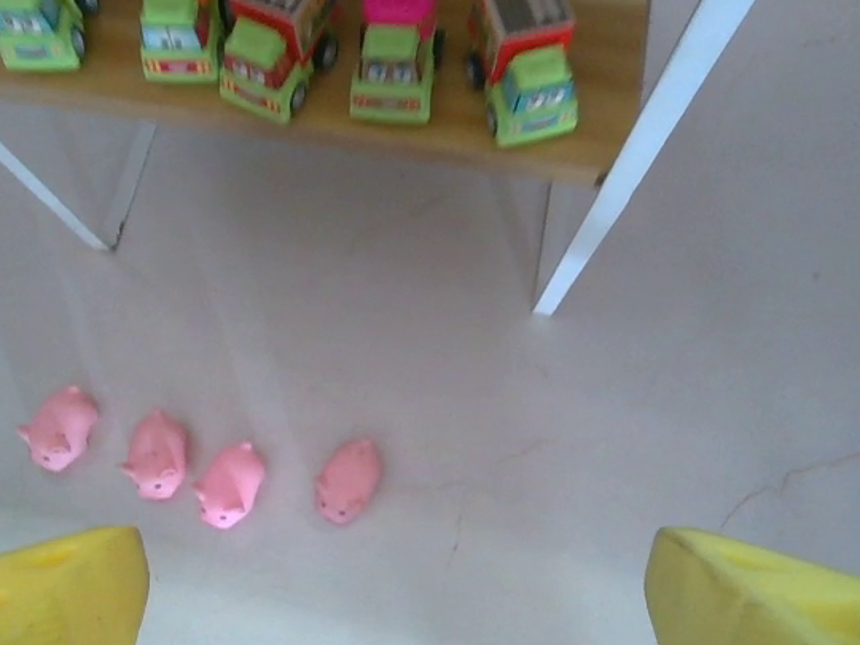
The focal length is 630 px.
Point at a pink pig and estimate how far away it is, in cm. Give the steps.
Position in the image: (58, 435)
Opposite edges: (41, 407), (83, 451)
Apparent size = √((83 - 41)² + (451 - 407)²) = 61 px
Real size ≈ 3.4 cm
Distance = focal length · real size / apparent size = 630 · 3.4 / 61 = 35.1 cm
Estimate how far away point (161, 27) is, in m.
0.223
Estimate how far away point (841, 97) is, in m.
0.415
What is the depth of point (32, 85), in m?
0.249
